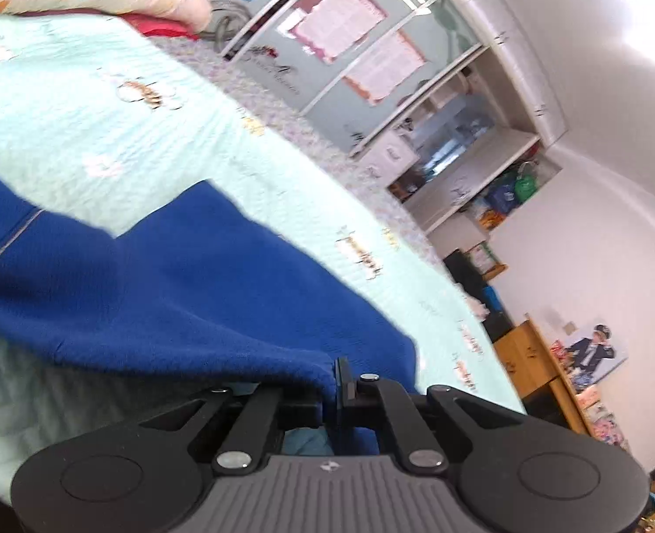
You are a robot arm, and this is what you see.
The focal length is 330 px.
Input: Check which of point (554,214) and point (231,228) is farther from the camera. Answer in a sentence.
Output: Measured from the camera, the farther of point (554,214) and point (231,228) is point (554,214).
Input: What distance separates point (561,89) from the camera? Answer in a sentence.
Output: From the look of it, point (561,89) is 2.13 metres from the camera.
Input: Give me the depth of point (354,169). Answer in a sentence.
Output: The z-distance from the camera to point (354,169) is 1.57 metres.
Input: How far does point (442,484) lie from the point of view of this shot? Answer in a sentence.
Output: The camera depth at point (442,484) is 0.05 metres.
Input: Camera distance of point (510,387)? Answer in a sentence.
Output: The camera depth at point (510,387) is 1.02 metres.
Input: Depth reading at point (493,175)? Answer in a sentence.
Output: From the look of it, point (493,175) is 2.71 metres from the camera.
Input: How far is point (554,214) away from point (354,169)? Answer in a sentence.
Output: The actual distance between point (554,214) and point (354,169) is close to 2.03 metres.
